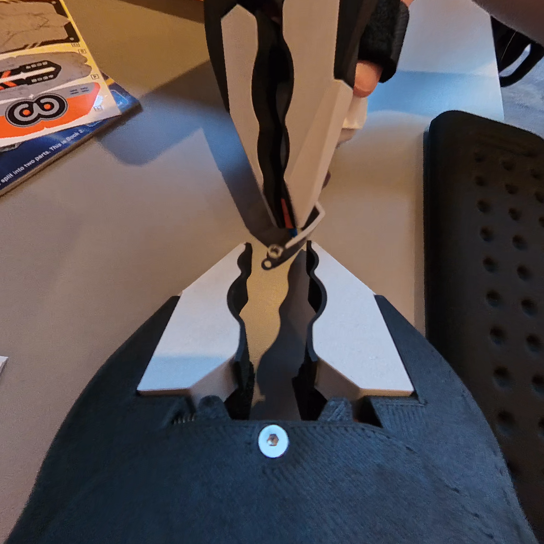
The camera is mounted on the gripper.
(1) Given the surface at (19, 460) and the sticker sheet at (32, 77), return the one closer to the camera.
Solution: The surface at (19, 460).
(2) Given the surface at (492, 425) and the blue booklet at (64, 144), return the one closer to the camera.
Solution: The surface at (492, 425).
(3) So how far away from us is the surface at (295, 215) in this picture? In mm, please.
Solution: Approx. 126 millimetres.
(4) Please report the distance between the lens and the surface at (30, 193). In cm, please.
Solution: Approx. 14.9 centimetres.
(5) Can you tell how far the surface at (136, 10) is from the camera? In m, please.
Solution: Approx. 0.198 metres.
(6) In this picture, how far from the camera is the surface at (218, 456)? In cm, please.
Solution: Approx. 4.9 centimetres.
